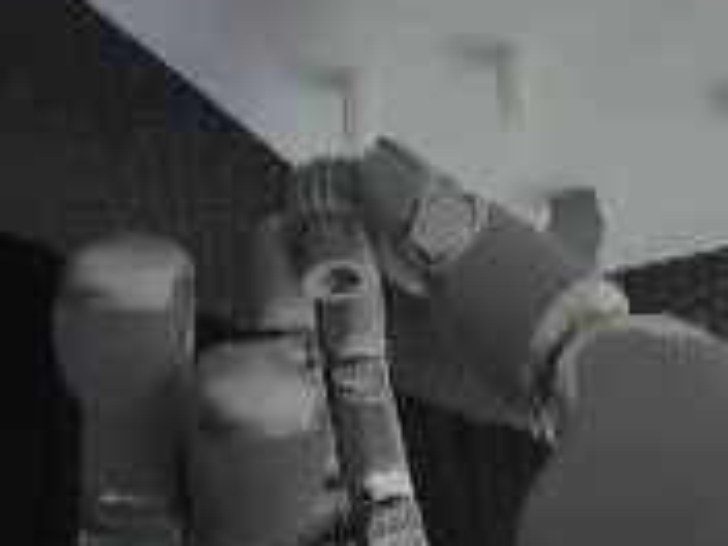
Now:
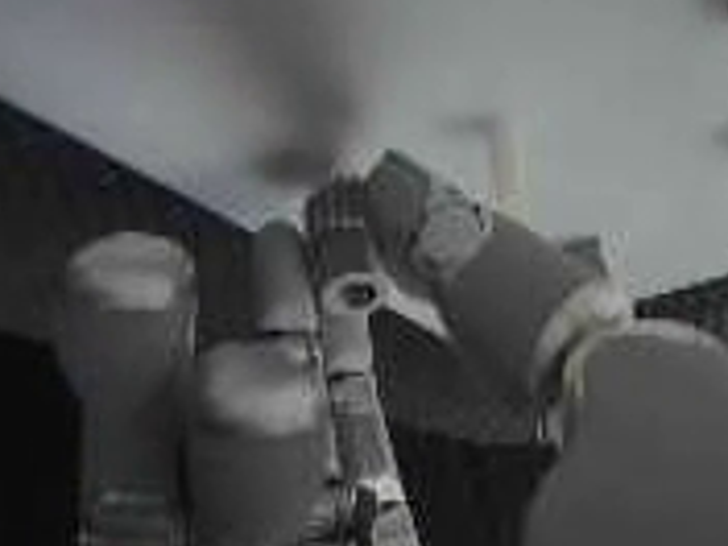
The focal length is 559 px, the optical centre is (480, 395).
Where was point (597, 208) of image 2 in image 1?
[593, 161]
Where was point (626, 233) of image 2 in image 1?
[622, 187]
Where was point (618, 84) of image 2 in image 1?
[617, 26]
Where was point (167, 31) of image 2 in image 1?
out of view
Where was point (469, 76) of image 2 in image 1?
[478, 2]
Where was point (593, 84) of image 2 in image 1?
[593, 24]
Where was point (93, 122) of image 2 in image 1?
[124, 11]
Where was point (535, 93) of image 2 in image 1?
[539, 26]
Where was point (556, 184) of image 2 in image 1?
[555, 125]
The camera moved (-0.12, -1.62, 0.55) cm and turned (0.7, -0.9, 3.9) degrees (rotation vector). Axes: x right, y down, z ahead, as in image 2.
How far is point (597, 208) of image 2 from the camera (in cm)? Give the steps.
Same point in image 1: (593, 161)
Lens distortion: too large to triangulate
Depth ≈ 17.4 cm
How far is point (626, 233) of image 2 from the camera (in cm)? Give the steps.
Same point in image 1: (622, 187)
Lens distortion: too large to triangulate
Depth ≈ 19.4 cm
